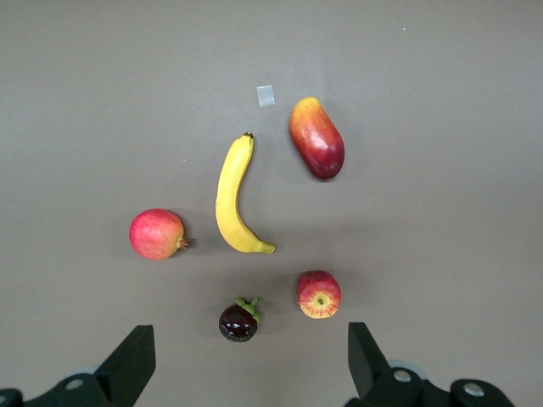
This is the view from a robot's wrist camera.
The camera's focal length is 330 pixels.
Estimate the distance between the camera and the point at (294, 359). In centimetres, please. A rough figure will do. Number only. 57
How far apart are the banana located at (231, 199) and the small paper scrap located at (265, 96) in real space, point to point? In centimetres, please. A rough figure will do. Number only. 17
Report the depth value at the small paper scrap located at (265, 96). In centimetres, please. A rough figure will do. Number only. 50
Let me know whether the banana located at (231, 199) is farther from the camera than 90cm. Nope
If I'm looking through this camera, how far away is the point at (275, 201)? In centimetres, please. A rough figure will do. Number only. 52
